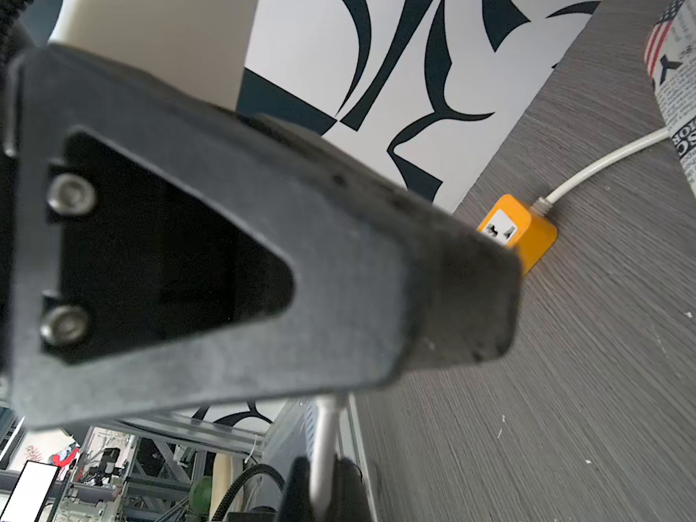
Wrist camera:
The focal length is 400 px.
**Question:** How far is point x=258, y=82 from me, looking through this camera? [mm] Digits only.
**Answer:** 421

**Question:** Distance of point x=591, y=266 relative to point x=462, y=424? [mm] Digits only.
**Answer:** 162

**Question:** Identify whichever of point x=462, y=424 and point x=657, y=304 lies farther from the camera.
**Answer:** point x=462, y=424

